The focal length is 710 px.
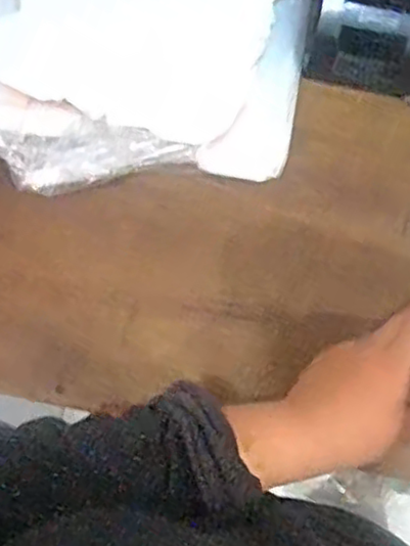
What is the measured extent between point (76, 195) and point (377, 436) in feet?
1.114

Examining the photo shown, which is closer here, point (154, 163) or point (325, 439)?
point (325, 439)

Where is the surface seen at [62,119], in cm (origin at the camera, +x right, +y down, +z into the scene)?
(-12.8, -13.9, 63.7)

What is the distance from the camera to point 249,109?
647 mm

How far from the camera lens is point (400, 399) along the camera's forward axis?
1.465 ft

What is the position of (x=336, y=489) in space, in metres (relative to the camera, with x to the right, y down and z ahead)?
(0.184, 0.301, 1.004)

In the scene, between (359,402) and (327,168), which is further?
(327,168)

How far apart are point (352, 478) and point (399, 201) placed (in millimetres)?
507

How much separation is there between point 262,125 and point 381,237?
0.489ft

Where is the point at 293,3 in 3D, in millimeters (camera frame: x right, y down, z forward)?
(83, -252, 658)

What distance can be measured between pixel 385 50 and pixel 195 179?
20.6 centimetres

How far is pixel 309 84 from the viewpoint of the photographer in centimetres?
65.5

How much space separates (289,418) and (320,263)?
0.214 metres

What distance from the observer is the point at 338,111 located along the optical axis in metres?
0.656

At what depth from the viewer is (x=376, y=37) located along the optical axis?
24.75 inches

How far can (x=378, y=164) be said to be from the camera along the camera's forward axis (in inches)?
25.68

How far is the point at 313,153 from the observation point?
653 millimetres

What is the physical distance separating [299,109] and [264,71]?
0.048 meters

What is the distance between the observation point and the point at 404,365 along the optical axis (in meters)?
0.449

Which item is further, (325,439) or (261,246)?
(261,246)

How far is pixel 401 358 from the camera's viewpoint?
17.74 inches
